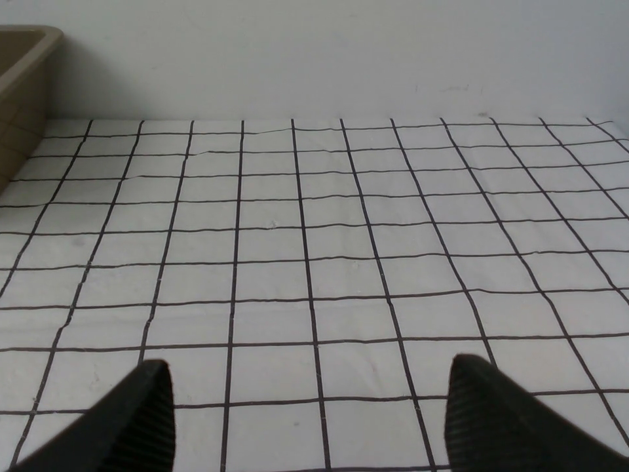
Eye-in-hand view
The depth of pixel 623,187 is 478 millimetres.
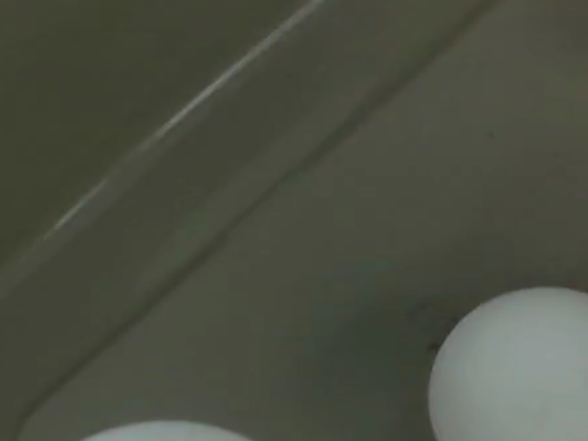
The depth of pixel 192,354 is 273 millimetres.
